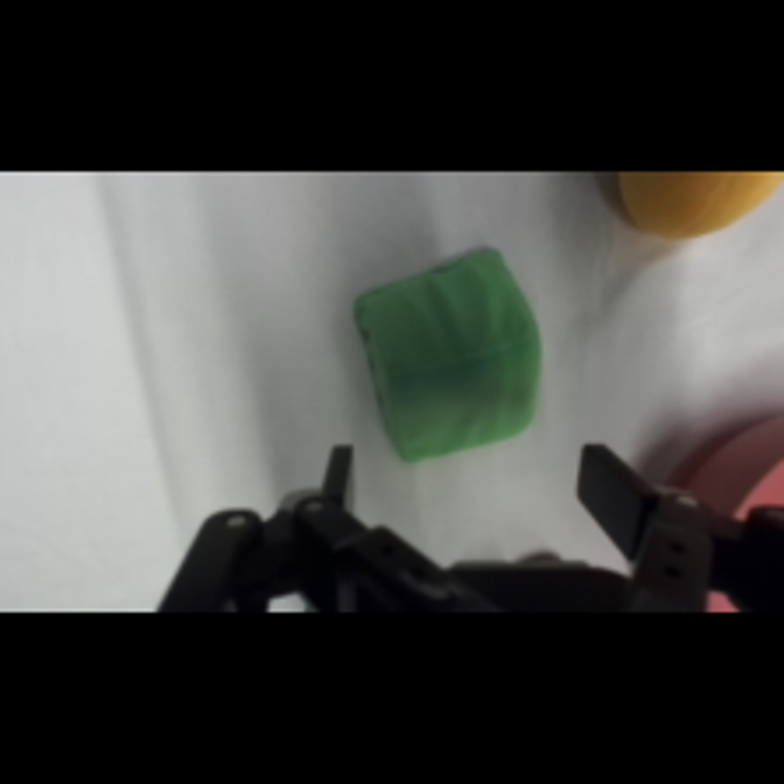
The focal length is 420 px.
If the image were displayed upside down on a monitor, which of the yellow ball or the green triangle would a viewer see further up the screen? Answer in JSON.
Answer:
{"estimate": "the green triangle"}
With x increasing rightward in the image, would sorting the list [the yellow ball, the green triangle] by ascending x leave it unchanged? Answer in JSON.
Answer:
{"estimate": "no"}
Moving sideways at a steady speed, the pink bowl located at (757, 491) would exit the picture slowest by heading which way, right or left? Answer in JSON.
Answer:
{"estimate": "left"}
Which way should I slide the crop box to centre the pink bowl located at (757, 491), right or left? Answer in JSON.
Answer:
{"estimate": "right"}
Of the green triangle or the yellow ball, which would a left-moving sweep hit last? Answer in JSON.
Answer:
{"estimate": "the green triangle"}
